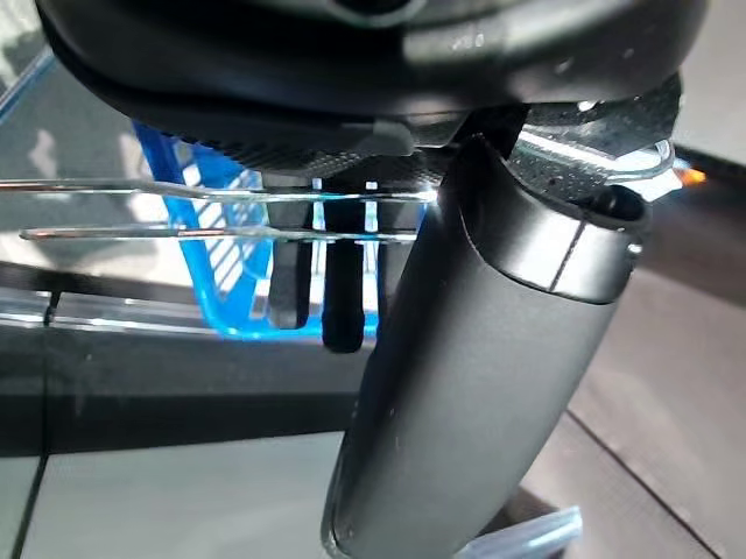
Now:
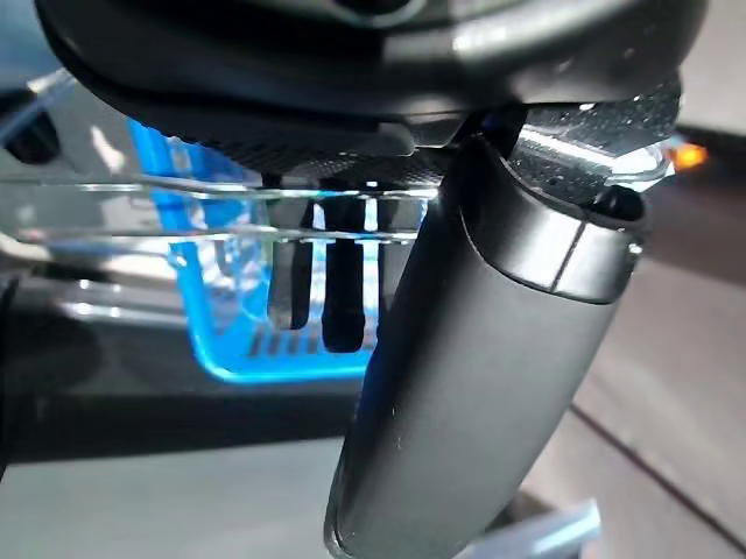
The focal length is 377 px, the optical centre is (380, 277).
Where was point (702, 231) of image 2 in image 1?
[701, 252]
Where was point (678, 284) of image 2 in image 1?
[675, 303]
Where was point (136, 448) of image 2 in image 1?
[162, 441]
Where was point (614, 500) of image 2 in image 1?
[602, 500]
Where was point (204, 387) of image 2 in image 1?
[221, 386]
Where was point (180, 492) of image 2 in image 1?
[200, 481]
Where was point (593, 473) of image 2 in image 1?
[584, 474]
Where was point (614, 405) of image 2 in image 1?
[605, 415]
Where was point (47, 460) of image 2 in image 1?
[83, 451]
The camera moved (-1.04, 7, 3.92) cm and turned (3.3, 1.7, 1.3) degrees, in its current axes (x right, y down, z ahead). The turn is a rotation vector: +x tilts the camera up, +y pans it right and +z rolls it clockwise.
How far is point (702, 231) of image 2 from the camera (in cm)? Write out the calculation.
In image 1: (701, 252)
Lens distortion: small
With the camera's turn undone = (701, 252) rotated by (-3.3, -1.7, -1.3) degrees = (681, 267)
Parallax in y = 267 - 231 = 36 px
Pixels from centre = 267 - 277 = -10 px
Depth = (focal length * move down - pixels from centre * move ahead) / parallax = (377 * 7 - (-10) * 3.92) / 36 = (2639 - (-39.2)) / 36 = 2678.2 / 36 = 74.4 cm
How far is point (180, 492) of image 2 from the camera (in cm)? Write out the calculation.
In image 1: (200, 481)
Lens distortion: small
With the camera's turn undone = (200, 481) rotated by (-3.3, -1.7, -1.3) degrees = (185, 518)
Parallax in y = 518 - 492 = 26 px
Pixels from centre = 518 - 277 = 241 px
Depth = (focal length * move down - pixels from centre * move ahead) / parallax = (377 * 7 - 241 * 3.92) / 26 = (2639 - 944.72) / 26 = 1694.28 / 26 = 65.2 cm
